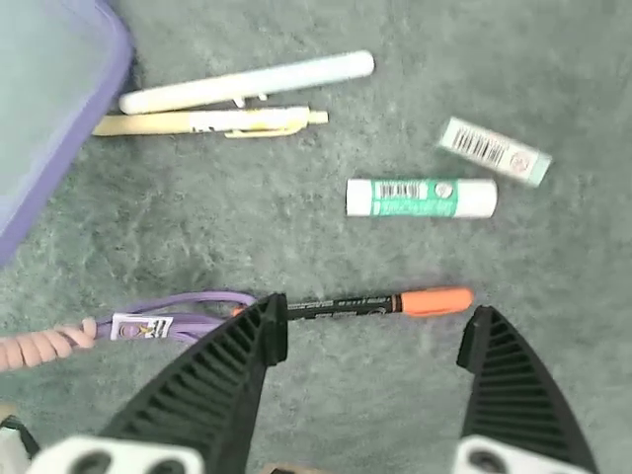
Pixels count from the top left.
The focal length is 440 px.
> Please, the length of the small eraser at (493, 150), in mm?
60 mm
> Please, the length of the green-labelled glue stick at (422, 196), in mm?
83 mm
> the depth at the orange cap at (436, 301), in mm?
257 mm
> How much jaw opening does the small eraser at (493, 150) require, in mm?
19 mm
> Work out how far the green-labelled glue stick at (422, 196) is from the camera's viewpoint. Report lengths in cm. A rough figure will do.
24 cm
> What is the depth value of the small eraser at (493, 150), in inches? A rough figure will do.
10 in
